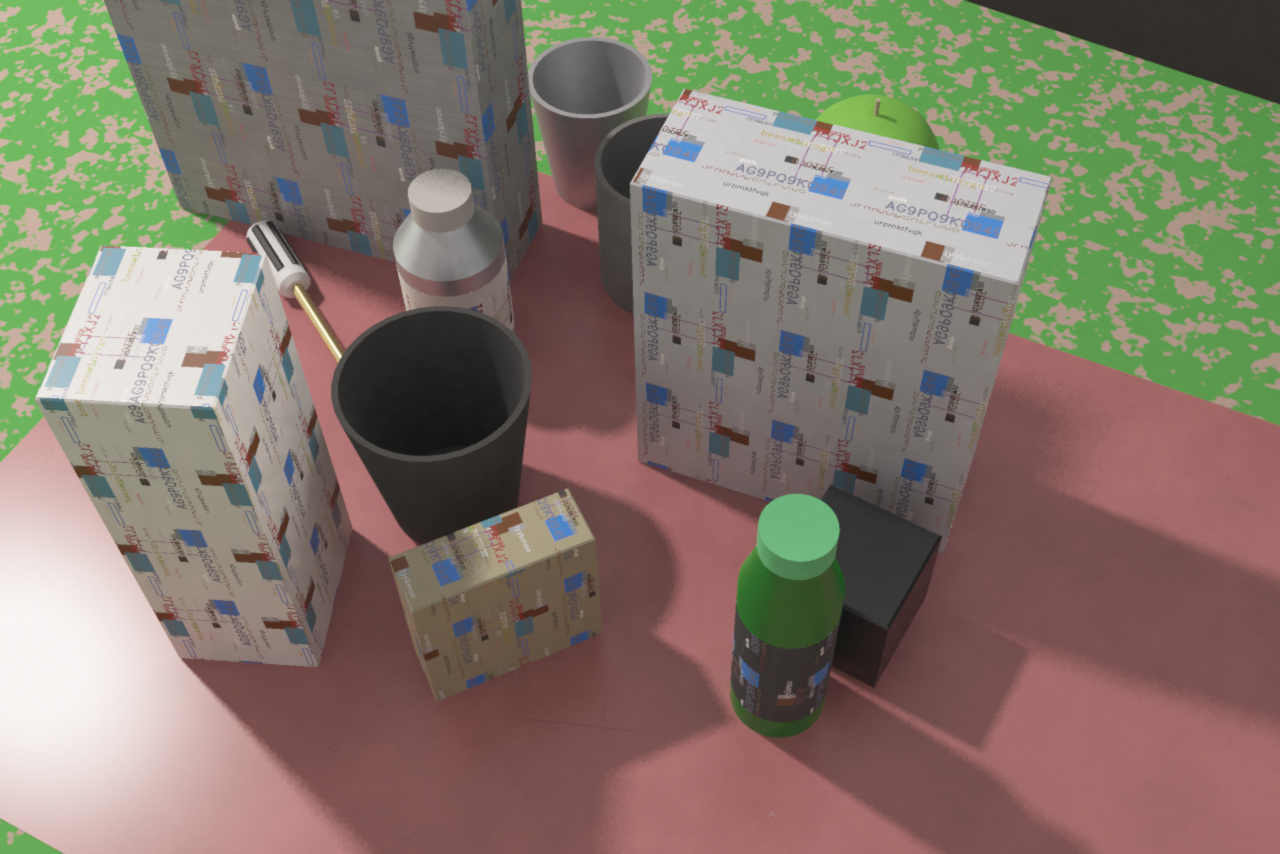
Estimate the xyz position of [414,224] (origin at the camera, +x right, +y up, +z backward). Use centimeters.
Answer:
(-10.8, 9.7, -69.0)

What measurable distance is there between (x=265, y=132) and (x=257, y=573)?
0.905 ft

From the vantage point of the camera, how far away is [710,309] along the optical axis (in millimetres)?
611

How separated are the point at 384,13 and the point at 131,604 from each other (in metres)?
0.30

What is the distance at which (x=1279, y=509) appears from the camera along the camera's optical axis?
0.70 meters

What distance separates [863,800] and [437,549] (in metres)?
0.21

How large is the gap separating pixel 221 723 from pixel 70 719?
0.07 meters

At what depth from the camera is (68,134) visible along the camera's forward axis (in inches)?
34.52

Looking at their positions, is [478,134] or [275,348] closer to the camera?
[275,348]

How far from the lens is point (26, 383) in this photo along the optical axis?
75.8cm

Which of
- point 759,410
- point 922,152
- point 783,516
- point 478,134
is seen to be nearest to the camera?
point 783,516

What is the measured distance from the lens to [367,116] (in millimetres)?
721

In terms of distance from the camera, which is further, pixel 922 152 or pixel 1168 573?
pixel 1168 573

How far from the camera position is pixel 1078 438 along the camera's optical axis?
0.72 meters

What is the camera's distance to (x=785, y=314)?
0.59 meters

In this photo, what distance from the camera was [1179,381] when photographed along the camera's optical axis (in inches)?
29.38

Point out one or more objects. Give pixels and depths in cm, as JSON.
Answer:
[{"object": "screwdriver", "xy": [291, 277], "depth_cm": 77.7}]

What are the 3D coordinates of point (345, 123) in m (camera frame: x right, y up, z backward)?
(-0.149, 0.154, -0.731)
